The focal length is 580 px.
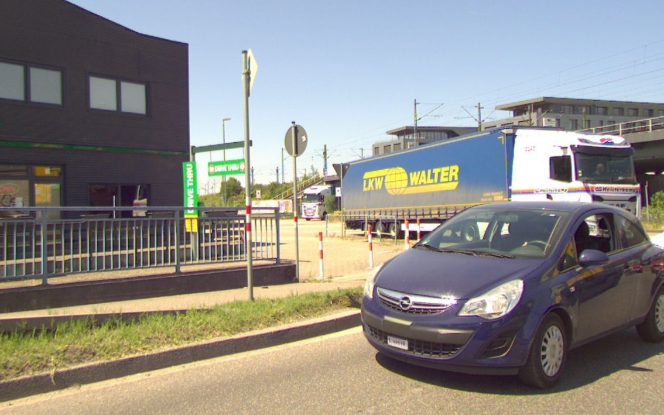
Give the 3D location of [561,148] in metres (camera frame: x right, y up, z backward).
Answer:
(7.06, 1.78, -19.43)

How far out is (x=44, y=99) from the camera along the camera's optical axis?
16.4 meters

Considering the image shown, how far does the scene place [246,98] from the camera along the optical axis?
267 inches

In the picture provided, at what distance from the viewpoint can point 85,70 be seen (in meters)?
17.4

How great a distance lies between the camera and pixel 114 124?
18.3m

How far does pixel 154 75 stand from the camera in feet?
64.3

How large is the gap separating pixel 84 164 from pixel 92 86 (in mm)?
2521

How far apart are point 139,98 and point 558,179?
546 inches

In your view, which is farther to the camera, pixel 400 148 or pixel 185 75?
pixel 400 148

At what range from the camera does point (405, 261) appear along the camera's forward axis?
562cm

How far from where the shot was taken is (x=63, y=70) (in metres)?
16.8

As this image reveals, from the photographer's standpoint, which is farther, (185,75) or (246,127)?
(185,75)

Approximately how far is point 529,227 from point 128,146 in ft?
48.9

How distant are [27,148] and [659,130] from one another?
4584 cm

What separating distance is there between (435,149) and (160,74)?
11914 millimetres

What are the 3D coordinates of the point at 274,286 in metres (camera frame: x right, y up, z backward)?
(-1.01, -1.32, -10.04)

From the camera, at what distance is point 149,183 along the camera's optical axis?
64.0ft

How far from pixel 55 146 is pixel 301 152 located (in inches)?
373

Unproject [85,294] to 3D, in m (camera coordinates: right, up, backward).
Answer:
(-3.50, -1.20, -7.88)

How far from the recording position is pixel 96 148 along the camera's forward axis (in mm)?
17644

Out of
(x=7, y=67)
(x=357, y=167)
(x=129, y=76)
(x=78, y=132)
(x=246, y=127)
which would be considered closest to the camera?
(x=246, y=127)

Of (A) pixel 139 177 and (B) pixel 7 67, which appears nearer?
(B) pixel 7 67

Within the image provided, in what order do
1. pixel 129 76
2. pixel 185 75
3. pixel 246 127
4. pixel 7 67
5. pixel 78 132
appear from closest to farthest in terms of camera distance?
pixel 246 127, pixel 7 67, pixel 78 132, pixel 129 76, pixel 185 75
